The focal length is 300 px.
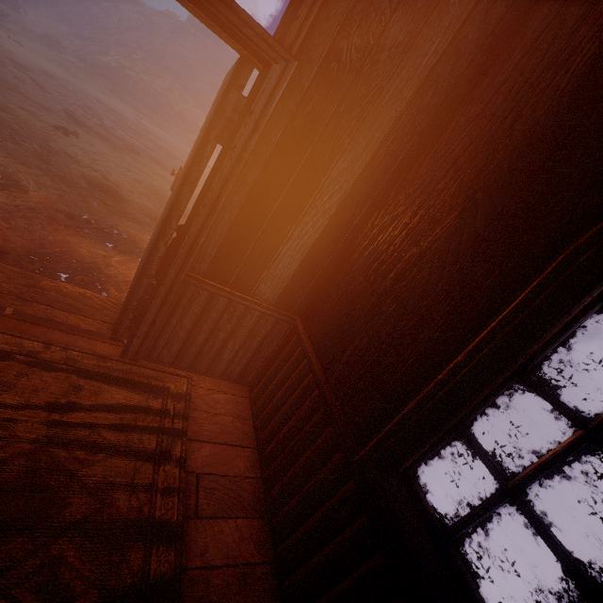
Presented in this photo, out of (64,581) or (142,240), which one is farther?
(142,240)

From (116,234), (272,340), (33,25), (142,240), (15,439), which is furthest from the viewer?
(33,25)

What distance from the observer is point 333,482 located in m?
1.65

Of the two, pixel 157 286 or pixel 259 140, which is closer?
pixel 259 140

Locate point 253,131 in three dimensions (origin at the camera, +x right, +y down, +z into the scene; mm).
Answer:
(-274, -980, 1738)

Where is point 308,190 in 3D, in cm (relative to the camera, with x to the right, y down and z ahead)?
(5, -77, 209)

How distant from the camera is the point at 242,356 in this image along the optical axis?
2.68 metres

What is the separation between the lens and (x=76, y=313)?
2.36m

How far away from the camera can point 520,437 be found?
965cm

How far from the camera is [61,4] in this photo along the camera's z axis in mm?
26734

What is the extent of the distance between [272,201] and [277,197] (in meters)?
0.04

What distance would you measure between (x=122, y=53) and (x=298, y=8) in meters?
32.0

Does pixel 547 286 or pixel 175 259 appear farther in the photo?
pixel 175 259

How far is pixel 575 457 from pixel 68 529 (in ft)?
54.2

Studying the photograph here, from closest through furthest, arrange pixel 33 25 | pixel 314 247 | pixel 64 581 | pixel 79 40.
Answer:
pixel 64 581
pixel 314 247
pixel 33 25
pixel 79 40

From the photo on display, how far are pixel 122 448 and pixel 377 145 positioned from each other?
251 centimetres

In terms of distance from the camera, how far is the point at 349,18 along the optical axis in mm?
1648

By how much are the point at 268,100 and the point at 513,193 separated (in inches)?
53.8

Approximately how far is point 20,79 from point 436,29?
14649 millimetres

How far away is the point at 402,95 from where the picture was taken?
1.93 m

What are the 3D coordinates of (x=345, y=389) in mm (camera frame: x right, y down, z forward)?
(274, 552, 1889)

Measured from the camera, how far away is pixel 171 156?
47.6 ft

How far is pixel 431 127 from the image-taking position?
2080 mm
